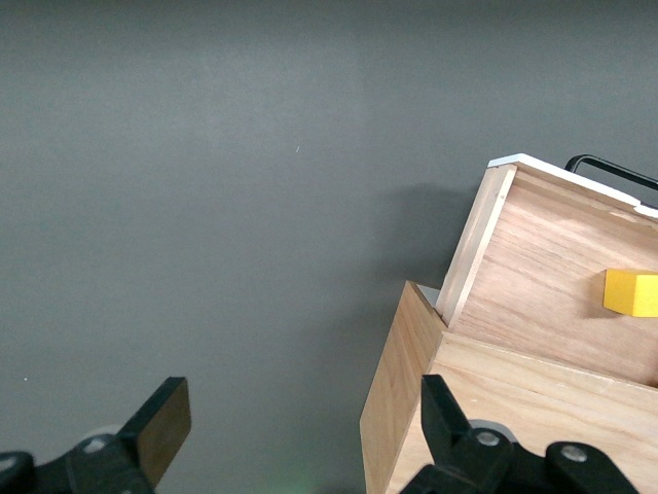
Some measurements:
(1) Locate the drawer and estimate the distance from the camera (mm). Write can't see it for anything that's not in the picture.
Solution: column 546, row 277, 495mm
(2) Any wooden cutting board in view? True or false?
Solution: False.
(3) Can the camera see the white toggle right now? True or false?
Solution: False.
